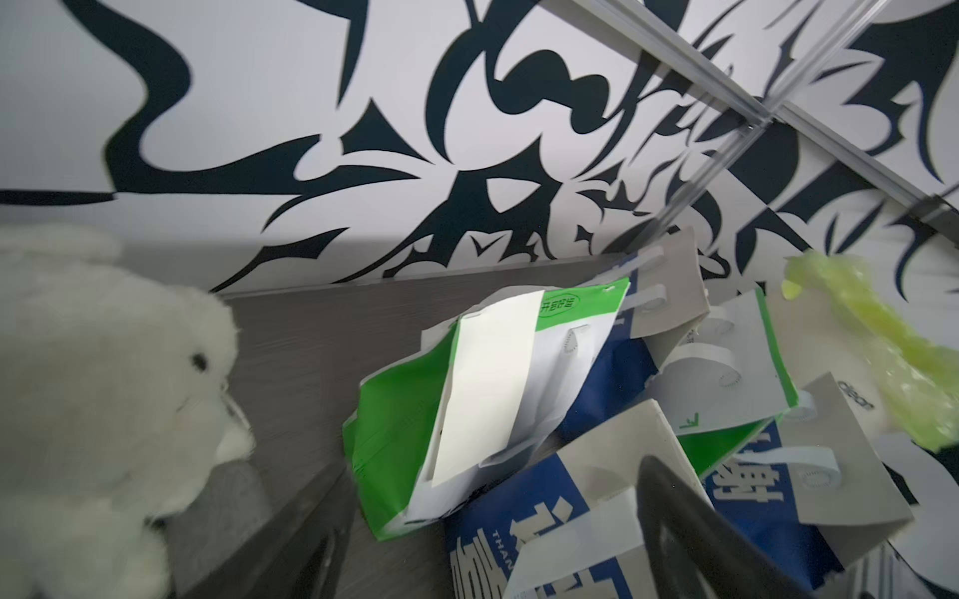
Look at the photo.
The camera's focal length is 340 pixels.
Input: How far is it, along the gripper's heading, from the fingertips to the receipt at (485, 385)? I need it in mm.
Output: ~107mm
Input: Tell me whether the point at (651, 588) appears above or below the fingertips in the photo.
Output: below
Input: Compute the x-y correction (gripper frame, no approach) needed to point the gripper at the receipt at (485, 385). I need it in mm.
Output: left by 2mm, down by 64mm
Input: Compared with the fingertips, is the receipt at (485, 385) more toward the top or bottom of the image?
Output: top
